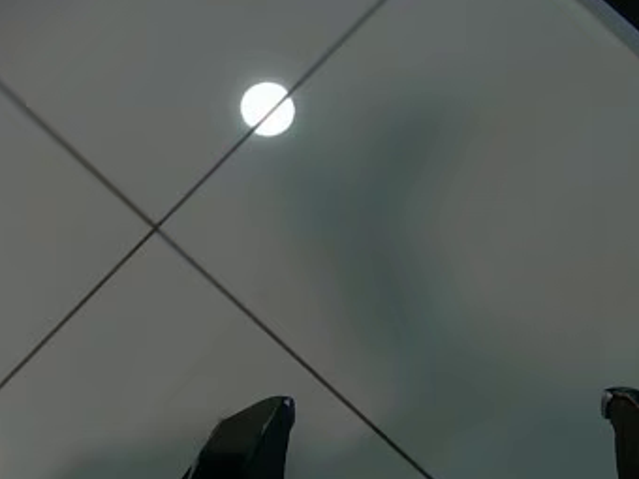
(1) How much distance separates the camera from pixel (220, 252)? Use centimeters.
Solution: 68.0 centimeters
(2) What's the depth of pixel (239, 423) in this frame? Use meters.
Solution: 0.107 meters
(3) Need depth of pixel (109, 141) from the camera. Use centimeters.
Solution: 70.3 centimeters
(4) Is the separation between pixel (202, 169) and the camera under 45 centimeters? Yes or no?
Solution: no
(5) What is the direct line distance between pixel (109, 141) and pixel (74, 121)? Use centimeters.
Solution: 3.8 centimeters
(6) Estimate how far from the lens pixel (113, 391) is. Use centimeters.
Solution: 64.7 centimeters
